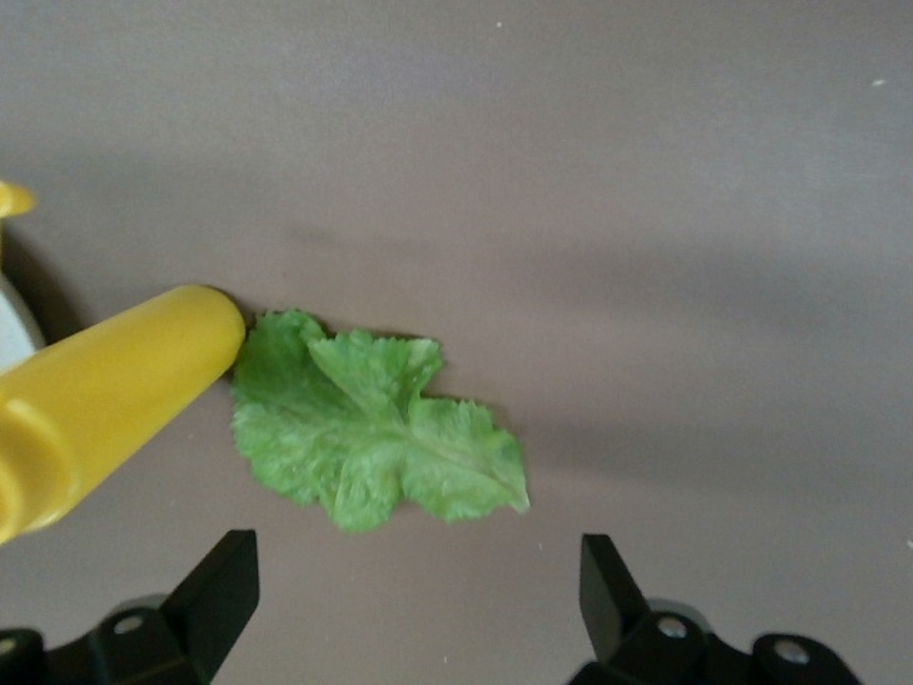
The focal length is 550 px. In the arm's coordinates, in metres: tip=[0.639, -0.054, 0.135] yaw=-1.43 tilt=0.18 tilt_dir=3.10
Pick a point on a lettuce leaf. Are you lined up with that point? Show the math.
Lettuce leaf: at (337, 428)
Where the gripper would land: (445, 385)
Offset right in the image ≈ -0.056 m
Offset up in the image ≈ -0.020 m
Image right, in the arm's axes = (cos(yaw), sin(yaw)) = (cos(-1.43), sin(-1.43)) = (0.140, -0.990)
Image up, in the arm's axes = (-sin(yaw), cos(yaw)) = (0.990, 0.140)
Move = offset right × image right + offset up × image up = -0.056 × (0.140, -0.990) + (-0.020) × (0.990, 0.140) = (-0.028, 0.053) m
Goal = tip + move = (0.639, -0.054) + (-0.028, 0.053) = (0.611, -0.001) m
Distance to move = √((-0.028)² + 0.053²) = 0.060 m
Lined up (within 0.02 m)? 0.060 ≥ 0.02, so no
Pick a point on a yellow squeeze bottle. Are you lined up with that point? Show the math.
Yellow squeeze bottle: at (83, 403)
Where the gripper would land: (445, 385)
Offset right in the image ≈ -0.105 m
Offset up in the image ≈ 0.040 m (measured parallel to the ground, though from here the point appears below the landing spot)
Image right, in the arm's axes = (cos(yaw), sin(yaw)) = (cos(-1.43), sin(-1.43)) = (0.140, -0.990)
Image up, in the arm's axes = (-sin(yaw), cos(yaw)) = (0.990, 0.140)
Move = offset right × image right + offset up × image up = -0.105 × (0.140, -0.990) + 0.040 × (0.990, 0.140) = (0.025, 0.110) m
Goal = tip + move = (0.639, -0.054) + (0.025, 0.110) = (0.664, 0.056) m
Distance to move = √(0.025² + 0.110²) = 0.113 m
Lined up (within 0.02 m)? 0.113 ≥ 0.02, so no
